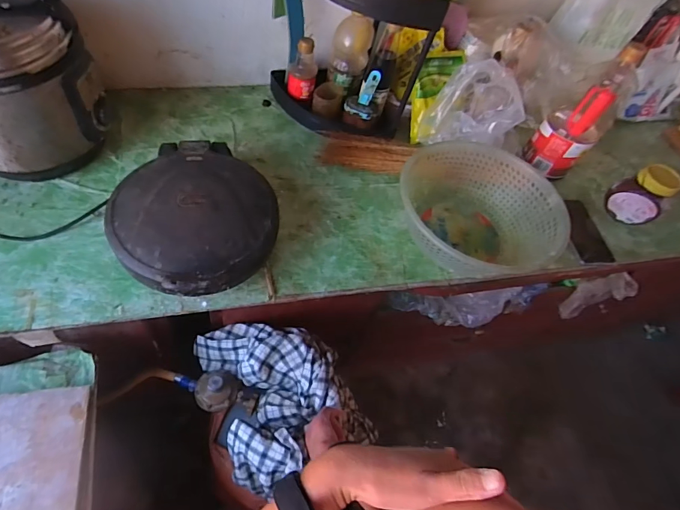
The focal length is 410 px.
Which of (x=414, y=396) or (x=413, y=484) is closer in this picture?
(x=413, y=484)

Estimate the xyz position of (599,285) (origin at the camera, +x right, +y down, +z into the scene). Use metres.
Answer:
(0.672, 0.079, 1.152)

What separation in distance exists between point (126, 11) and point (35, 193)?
0.410 m

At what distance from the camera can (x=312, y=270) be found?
29.34 inches

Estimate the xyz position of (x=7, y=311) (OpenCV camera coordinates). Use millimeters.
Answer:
(-528, 89, 591)

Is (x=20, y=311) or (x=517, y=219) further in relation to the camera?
(x=517, y=219)

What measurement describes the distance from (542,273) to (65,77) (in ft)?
3.103

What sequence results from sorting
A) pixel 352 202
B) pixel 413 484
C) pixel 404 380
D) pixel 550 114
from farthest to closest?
pixel 404 380 > pixel 550 114 > pixel 352 202 > pixel 413 484

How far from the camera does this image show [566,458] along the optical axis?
1.378 metres

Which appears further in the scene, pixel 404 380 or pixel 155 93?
pixel 404 380

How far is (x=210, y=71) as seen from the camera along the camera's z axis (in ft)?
3.093

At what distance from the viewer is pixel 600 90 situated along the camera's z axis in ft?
2.781

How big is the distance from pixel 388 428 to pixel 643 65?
48.86 inches

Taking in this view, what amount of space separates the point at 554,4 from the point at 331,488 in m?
1.211

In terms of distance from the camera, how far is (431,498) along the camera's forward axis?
0.961 feet

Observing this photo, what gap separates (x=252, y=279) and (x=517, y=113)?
646 mm

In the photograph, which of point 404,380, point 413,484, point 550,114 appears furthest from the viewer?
point 404,380

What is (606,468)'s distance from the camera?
1295 millimetres

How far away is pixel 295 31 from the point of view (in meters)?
0.851

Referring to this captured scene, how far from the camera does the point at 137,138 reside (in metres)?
0.837

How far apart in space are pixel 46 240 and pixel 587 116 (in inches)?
41.66

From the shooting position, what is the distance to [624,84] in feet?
2.758

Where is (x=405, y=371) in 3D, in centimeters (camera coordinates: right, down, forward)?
(21.8, 39.9, 143.5)
